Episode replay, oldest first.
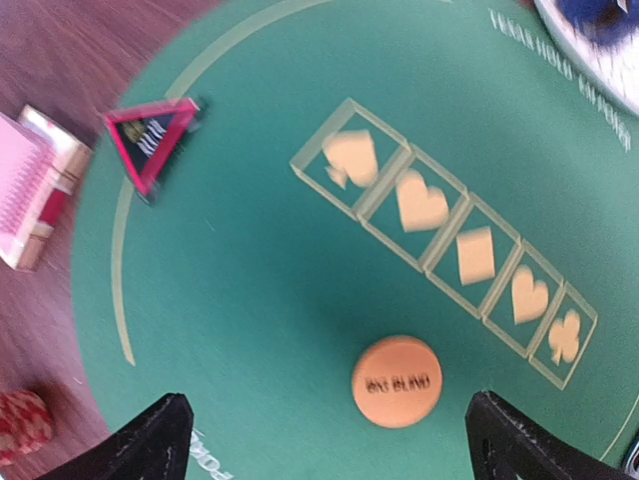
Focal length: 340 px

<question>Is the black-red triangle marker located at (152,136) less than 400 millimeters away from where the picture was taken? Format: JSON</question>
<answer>{"value": true}</answer>
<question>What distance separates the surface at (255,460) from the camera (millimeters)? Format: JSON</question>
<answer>{"value_mm": 157}</answer>
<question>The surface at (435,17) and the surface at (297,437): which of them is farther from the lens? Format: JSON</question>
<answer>{"value": "surface at (435,17)"}</answer>
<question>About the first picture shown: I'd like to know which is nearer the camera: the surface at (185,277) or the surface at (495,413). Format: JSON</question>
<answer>{"value": "surface at (495,413)"}</answer>
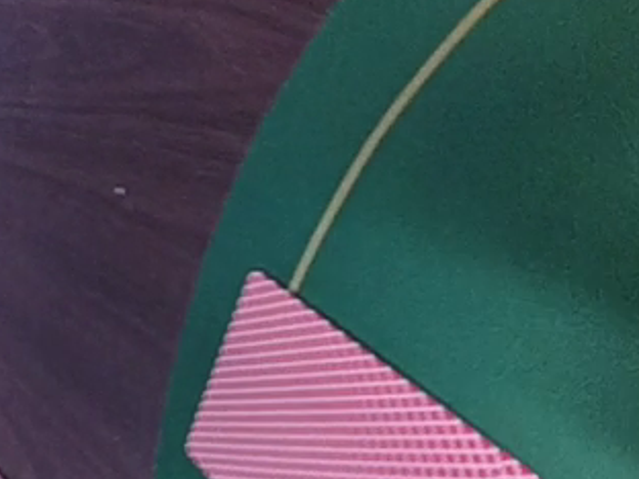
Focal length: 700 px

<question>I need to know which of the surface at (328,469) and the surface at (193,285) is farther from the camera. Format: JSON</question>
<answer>{"value": "surface at (193,285)"}</answer>
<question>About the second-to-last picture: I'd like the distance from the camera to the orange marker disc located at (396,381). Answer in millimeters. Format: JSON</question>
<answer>{"value_mm": 167}</answer>
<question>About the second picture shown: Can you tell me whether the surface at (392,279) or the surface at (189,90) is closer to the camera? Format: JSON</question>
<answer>{"value": "surface at (392,279)"}</answer>
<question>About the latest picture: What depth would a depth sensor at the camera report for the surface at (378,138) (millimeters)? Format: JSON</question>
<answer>{"value_mm": 169}</answer>
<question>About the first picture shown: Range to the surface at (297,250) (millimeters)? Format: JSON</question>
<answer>{"value_mm": 177}</answer>
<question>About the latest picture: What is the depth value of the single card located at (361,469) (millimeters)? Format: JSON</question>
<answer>{"value_mm": 162}</answer>
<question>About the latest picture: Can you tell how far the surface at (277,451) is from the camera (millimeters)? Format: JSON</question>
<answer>{"value_mm": 181}</answer>
